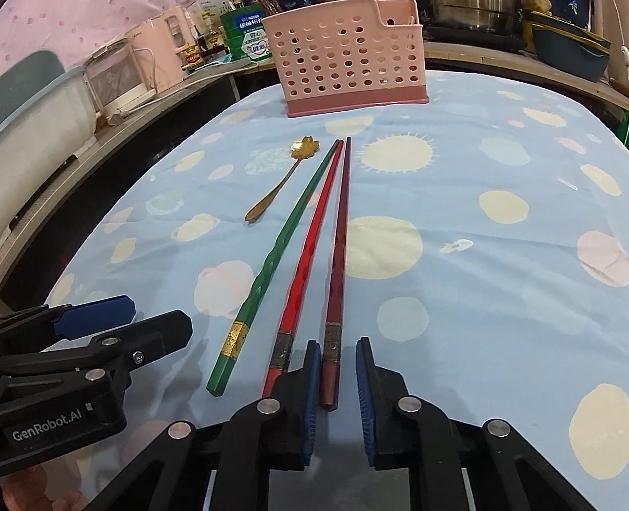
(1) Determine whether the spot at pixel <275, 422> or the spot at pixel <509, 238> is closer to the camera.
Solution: the spot at pixel <275, 422>
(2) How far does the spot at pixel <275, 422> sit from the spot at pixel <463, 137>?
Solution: about 267 millimeters
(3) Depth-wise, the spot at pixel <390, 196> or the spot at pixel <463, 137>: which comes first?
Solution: the spot at pixel <390, 196>
